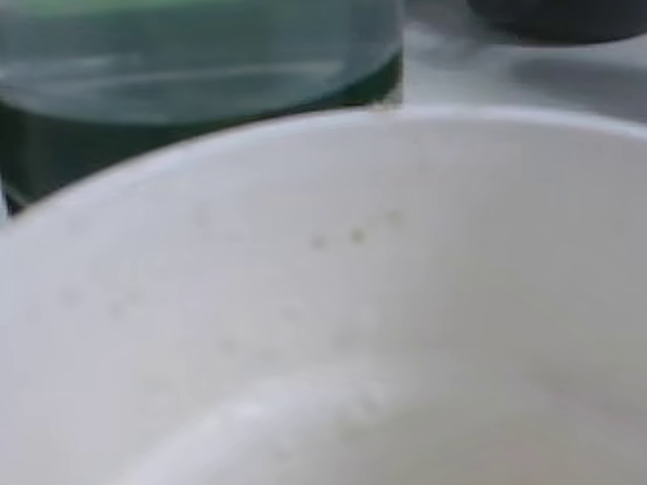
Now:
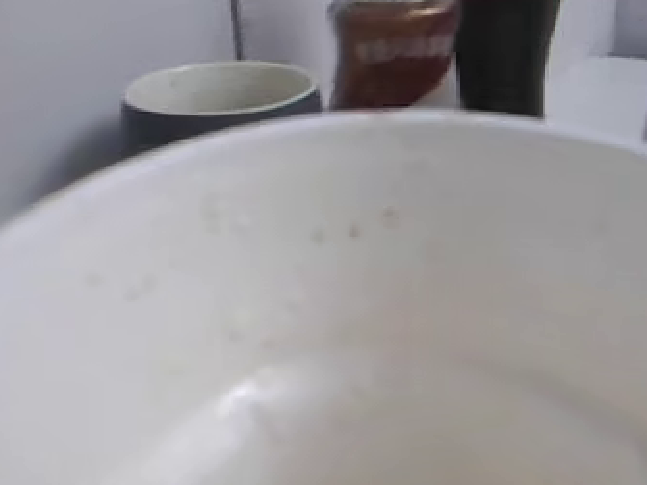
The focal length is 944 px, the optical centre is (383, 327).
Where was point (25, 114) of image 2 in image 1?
out of view
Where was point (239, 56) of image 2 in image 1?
out of view
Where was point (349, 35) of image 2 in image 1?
out of view
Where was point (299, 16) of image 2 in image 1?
out of view
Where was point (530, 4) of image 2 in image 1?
out of view
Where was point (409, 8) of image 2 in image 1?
out of view
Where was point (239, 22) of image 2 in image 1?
out of view
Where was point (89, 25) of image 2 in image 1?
out of view
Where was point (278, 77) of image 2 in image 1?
out of view
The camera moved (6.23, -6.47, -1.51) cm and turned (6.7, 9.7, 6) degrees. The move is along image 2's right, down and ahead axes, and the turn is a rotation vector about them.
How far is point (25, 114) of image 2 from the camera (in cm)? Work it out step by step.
In image 1: out of view, so can't triangulate
Estimated depth ≈ 39.2 cm
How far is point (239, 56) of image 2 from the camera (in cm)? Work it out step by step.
In image 1: out of view, so can't triangulate
Estimated depth ≈ 46.0 cm
